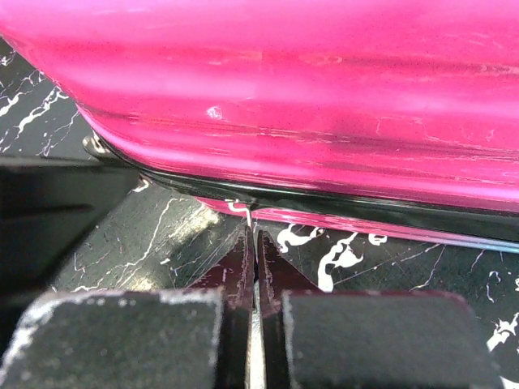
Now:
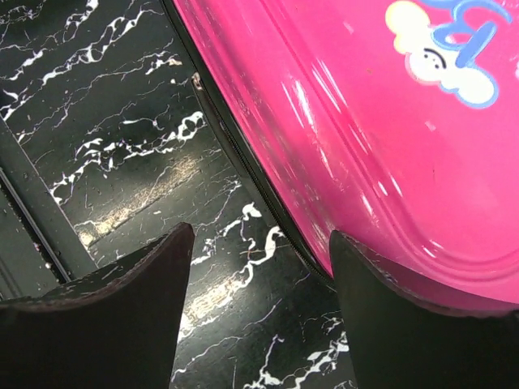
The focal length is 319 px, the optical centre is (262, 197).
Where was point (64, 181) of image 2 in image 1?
hidden
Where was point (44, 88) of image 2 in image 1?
[21, 136]
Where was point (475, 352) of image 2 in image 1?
on the gripper
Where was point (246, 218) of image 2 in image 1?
[284, 249]
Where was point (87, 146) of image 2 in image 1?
hidden
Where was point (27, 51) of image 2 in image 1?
[1, 100]
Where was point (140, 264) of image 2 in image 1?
on the gripper
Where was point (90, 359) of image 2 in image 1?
on the gripper
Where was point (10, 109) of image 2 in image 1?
out of view
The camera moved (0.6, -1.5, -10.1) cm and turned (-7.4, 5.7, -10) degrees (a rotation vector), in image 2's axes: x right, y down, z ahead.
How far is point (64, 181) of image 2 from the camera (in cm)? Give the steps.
Same point in image 1: hidden, so can't triangulate
Estimated depth ~ 37.4 cm
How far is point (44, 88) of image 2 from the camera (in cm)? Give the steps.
Same point in image 1: (21, 136)
Lens distortion: small
With the camera's turn undone = (21, 136) rotated by (7.4, -5.7, 10) degrees = (-25, 34)
Parallax in x = -25 - 44 = -69 px
Pixels from centre = -25 - 262 = -287 px
Depth = (focal length * move right - pixels from centre * move ahead) / parallax = (319 * 0.6 - (-287) * (-10.1)) / (-69) = (191.4 - 2898.7) / (-69) = -2707.3 / (-69) = 39.2 cm
